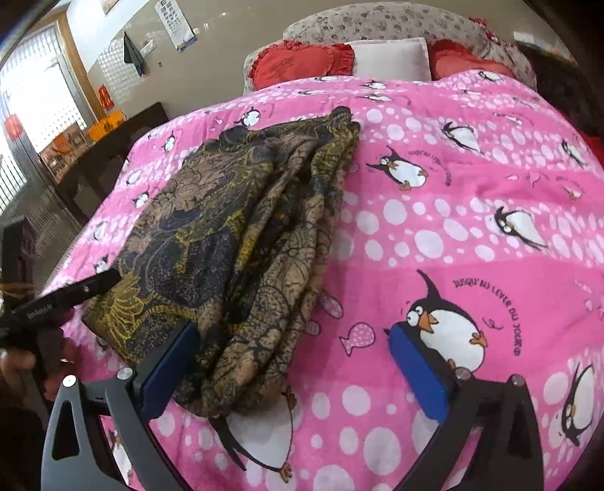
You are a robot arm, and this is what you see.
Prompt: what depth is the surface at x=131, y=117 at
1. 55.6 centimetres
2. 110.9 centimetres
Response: 2. 110.9 centimetres

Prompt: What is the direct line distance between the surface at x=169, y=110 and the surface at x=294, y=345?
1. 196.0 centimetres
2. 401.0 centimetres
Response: 1. 196.0 centimetres

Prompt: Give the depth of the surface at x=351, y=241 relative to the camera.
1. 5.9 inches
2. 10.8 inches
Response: 1. 5.9 inches

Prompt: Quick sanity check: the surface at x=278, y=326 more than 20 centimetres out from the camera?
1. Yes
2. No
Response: 2. No

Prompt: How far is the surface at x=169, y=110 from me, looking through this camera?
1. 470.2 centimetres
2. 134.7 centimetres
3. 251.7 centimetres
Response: 2. 134.7 centimetres

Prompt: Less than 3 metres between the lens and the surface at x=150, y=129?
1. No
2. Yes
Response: 2. Yes

